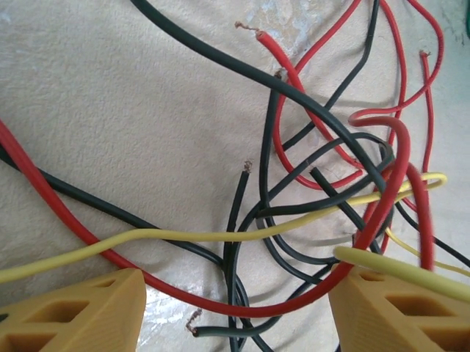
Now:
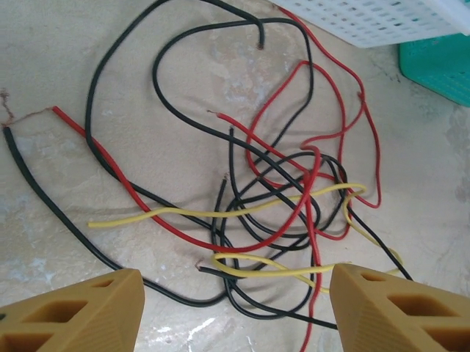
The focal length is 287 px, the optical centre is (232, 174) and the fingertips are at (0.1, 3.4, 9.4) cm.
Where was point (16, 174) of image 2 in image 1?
out of view
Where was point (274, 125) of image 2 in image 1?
[314, 86]
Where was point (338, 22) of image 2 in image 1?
out of view
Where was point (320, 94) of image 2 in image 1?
[378, 47]
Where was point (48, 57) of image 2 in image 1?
out of view
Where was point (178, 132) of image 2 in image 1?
[160, 80]
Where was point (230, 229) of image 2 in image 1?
[245, 258]
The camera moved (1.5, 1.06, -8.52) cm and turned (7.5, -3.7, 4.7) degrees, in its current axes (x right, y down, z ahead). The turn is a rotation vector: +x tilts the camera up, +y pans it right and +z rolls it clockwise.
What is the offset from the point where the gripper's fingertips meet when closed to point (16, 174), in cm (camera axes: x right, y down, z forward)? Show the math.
Same point in image 1: out of view, so can't triangulate
Estimated depth ≈ 14.1 cm
Right of the camera = (x - centre x) × depth / focal length = (16 - 232) × 14.1 / 287 = -10.6 cm
Down from the camera = (y - centre y) × depth / focal length = (174 - 174) × 14.1 / 287 = 0.0 cm
From the fingertips = (right, down, depth) - fingertips = (-10.6, 0.0, 14.1) - (0.1, 3.4, 9.4) = (-10.7, -3.4, 4.7) cm
Between the fingers? no
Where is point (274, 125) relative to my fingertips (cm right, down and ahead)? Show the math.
Same point in image 1: (314, 86)
Lens distortion: small
With the camera's turn undone = (314, 86) rotated by (-7.5, 3.7, -4.7) degrees = (325, 117)
Shift in x = 325 - 274 = 51 px
Pixels from centre = 325 - 232 = 93 px
Depth = (focal length × move right - pixels from centre × move ahead) / shift = (287 × 1.5 - 93 × (-8.52)) / 51 = (430.5 - (-792.36)) / 51 = 1222.86 / 51 = 24.0 cm
Right of the camera = (x - centre x) × depth / focal length = (274 - 232) × 24.0 / 287 = 3.5 cm
Down from the camera = (y - centre y) × depth / focal length = (125 - 174) × 24.0 / 287 = -4.1 cm
From the fingertips = (right, down, depth) - fingertips = (3.5, -4.1, 24.0) - (0.1, 3.4, 9.4) = (3.4, -7.5, 14.6) cm
Between the fingers? no
